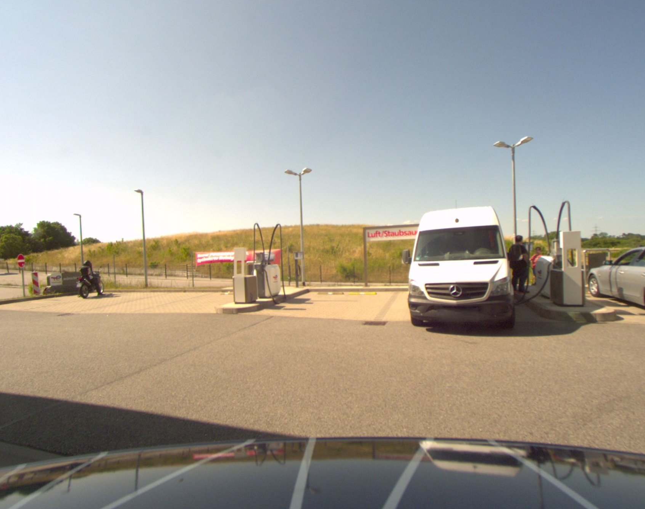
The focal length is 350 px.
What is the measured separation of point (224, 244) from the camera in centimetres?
4659

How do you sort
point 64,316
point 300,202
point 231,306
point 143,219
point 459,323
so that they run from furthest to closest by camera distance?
point 143,219 → point 300,202 → point 64,316 → point 231,306 → point 459,323

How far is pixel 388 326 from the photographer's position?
796cm

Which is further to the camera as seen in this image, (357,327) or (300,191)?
(300,191)

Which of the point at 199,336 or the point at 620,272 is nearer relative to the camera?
the point at 199,336

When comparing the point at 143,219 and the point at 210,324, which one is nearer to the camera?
the point at 210,324

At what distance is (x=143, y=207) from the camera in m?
17.7

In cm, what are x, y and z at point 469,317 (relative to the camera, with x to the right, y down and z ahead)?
(259, 113, 623)

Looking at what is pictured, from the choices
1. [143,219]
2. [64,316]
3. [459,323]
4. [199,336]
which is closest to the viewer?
[459,323]

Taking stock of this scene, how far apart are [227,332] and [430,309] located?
174 inches

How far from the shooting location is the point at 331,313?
9.62 meters

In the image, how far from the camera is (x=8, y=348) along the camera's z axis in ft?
23.2

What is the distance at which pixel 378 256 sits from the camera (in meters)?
38.0

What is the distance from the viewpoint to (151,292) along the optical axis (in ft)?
53.5

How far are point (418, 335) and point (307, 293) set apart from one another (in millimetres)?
7481

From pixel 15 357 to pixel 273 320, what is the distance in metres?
5.27

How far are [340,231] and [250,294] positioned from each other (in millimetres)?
41105

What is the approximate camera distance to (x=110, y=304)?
1361 cm

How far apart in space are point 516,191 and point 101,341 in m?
13.4

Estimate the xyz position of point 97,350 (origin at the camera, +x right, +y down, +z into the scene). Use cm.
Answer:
(-437, 186, 653)

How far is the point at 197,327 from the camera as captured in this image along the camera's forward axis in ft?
27.5

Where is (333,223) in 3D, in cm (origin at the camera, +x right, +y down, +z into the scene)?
(205, -642, 7198)

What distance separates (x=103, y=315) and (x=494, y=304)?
11.4m
